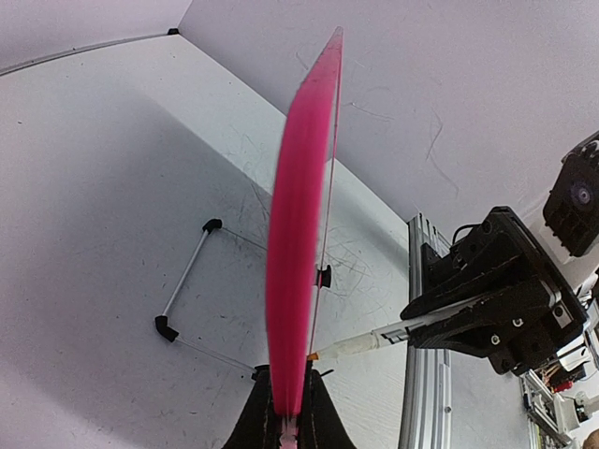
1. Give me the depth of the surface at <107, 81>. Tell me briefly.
In camera coordinates, the surface at <107, 81> has a depth of 38.9 cm.
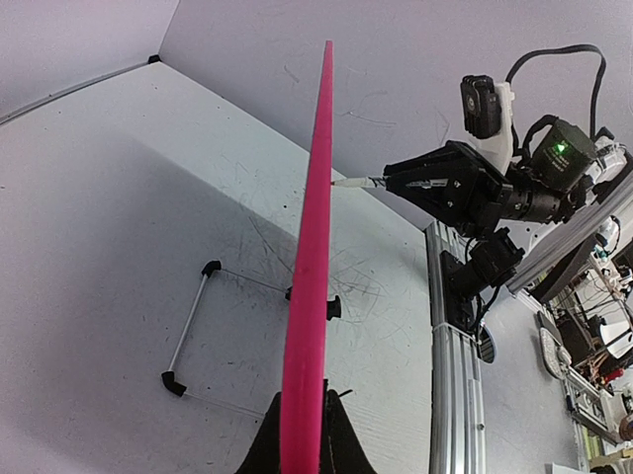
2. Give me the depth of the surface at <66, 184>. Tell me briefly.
In camera coordinates, the surface at <66, 184> has a depth of 32.6 cm.
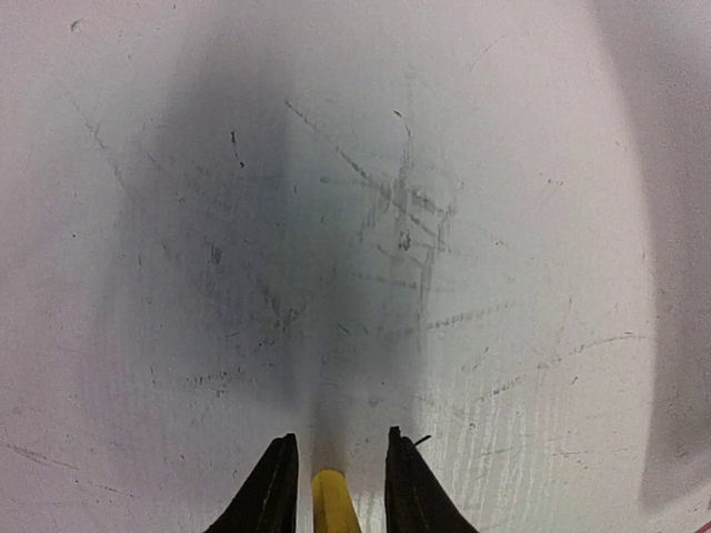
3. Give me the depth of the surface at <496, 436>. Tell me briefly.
In camera coordinates, the surface at <496, 436> has a depth of 11.5 cm.
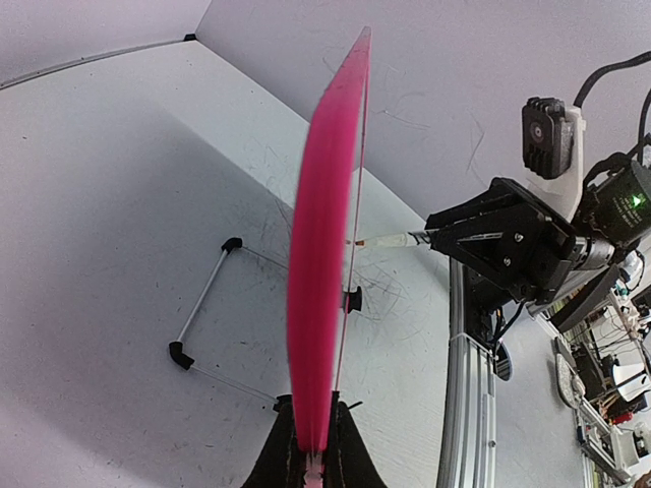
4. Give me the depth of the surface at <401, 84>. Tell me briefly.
In camera coordinates, the surface at <401, 84> has a depth of 61.2 cm.
